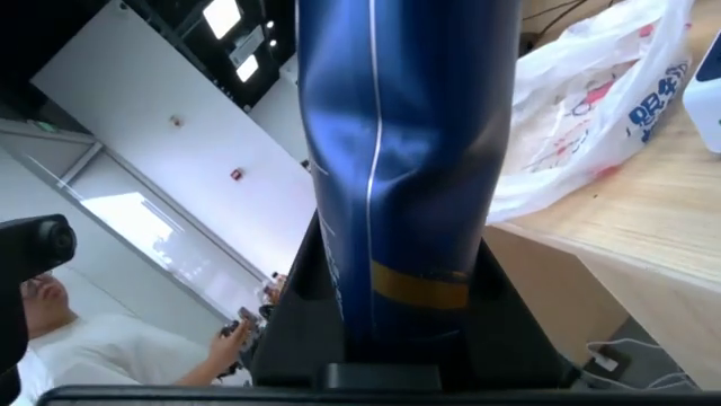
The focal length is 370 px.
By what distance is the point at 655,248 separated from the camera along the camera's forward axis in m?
0.262

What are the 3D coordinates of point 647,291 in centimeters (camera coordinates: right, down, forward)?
(21.5, 6.4, 27.6)

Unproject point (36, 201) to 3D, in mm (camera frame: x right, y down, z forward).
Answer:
(-1941, -27, 2202)

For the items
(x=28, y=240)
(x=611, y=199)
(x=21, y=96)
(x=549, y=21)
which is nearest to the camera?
(x=28, y=240)

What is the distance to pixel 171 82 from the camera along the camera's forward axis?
3435mm

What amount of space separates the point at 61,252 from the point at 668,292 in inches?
16.46

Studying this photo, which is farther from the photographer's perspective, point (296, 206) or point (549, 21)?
point (296, 206)

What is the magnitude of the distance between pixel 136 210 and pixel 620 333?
3662 millimetres

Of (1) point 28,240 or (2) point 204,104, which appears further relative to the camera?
(2) point 204,104

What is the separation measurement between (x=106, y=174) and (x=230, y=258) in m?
1.363

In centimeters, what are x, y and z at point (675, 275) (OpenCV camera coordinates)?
(20.5, 4.6, 24.0)

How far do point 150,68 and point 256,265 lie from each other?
211.4 centimetres

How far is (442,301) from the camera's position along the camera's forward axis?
2.58 inches

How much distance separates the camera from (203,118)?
3.522 meters

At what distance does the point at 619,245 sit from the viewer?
0.288m

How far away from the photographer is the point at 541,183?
1.230ft

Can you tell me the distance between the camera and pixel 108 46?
10.836 ft

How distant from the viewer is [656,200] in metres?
0.286

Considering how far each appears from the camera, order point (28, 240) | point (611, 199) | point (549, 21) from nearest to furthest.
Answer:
point (28, 240), point (611, 199), point (549, 21)

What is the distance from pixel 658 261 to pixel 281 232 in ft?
12.047

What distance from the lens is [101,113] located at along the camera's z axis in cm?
335.6

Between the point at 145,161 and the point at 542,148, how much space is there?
12.398ft

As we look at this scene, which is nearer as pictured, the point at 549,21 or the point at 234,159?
the point at 549,21
